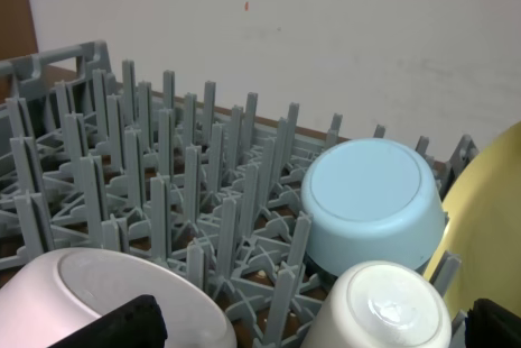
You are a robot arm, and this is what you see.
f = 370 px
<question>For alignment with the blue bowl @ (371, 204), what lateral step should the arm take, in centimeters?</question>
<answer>right: 3.8</answer>
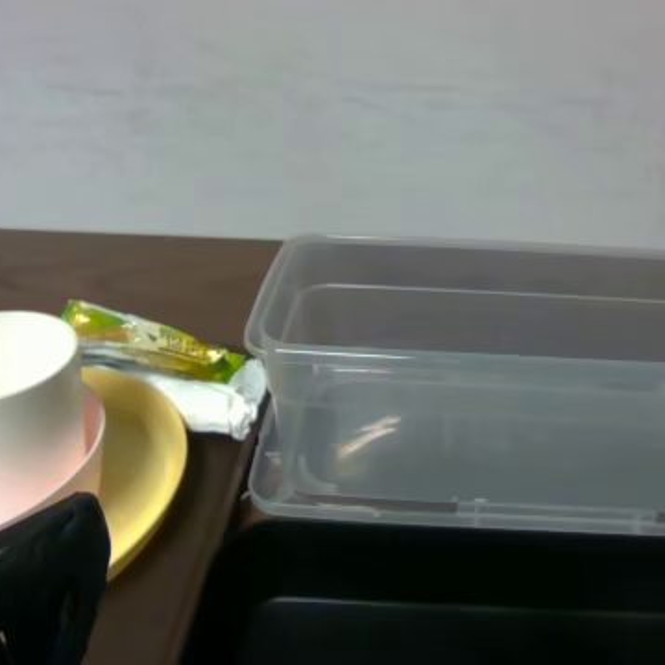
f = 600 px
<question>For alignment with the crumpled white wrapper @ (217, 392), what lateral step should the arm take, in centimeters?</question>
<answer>left: 10.4</answer>
